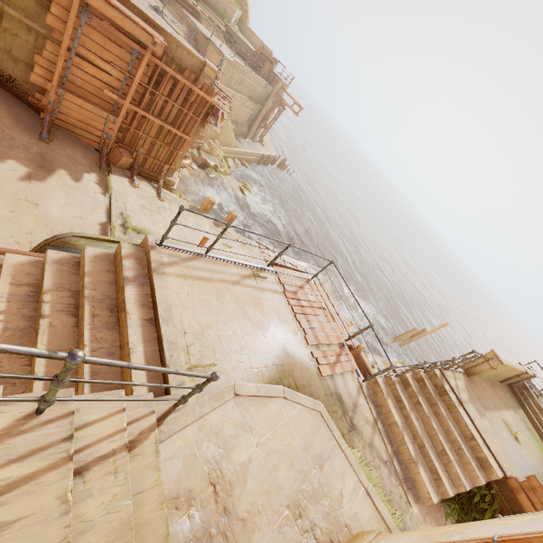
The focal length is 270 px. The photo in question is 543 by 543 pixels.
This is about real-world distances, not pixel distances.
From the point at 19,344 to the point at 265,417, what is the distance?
365cm

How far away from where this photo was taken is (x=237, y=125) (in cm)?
2912

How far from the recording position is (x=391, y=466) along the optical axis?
5.85 m

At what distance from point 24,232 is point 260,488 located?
26.5 feet

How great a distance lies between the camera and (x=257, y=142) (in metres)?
34.9

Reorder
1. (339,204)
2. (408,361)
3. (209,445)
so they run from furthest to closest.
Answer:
(339,204) → (408,361) → (209,445)

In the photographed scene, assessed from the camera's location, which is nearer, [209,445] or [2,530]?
[2,530]

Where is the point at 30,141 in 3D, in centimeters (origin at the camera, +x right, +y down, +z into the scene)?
(-770, -415, 866)

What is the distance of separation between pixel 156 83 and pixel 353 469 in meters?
13.3

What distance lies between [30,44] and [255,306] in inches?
424

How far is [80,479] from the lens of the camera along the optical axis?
7.21 ft

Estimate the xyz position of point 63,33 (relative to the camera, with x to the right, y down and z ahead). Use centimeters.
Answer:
(-639, -730, 833)

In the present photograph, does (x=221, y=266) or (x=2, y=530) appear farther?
(x=221, y=266)

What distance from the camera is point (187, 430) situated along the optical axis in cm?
340

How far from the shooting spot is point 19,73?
28.9ft

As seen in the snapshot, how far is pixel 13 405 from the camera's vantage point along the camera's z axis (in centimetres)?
205

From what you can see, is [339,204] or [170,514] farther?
[339,204]

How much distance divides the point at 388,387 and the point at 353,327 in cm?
1699

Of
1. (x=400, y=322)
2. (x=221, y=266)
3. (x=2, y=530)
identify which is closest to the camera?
(x=2, y=530)

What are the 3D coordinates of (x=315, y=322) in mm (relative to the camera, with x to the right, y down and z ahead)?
(1174, 1380, 7297)

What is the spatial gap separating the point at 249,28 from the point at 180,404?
3905cm

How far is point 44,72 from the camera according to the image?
8.88m

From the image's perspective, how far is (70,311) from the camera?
4180 mm
